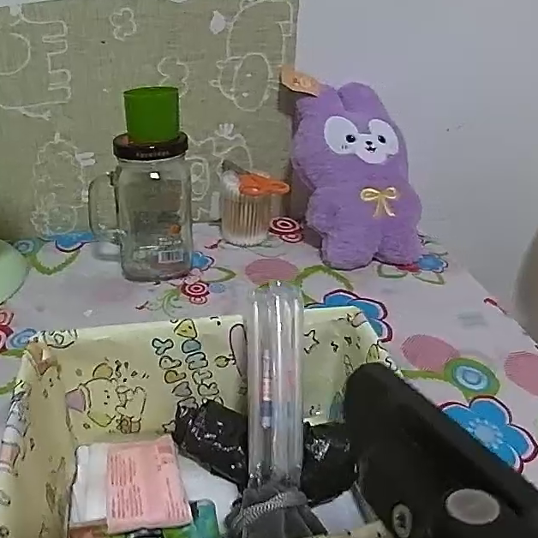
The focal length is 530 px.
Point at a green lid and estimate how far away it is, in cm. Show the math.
Location: (152, 109)
Edges: (125, 116), (178, 113)
Span in the image = sqrt((178 - 125)**2 + (116 - 113)**2) = 53 px
Actual span ~ 4.9 cm
Distance from the camera = focal length * actual span / span in the image = 530 * 4.9 / 53 = 49.0 cm
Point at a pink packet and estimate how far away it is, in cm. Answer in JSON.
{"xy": [143, 473], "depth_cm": 26.2}
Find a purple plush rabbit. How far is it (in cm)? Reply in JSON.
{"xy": [348, 144], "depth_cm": 53.6}
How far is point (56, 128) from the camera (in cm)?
57.8
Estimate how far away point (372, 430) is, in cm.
9.1
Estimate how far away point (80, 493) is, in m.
0.285
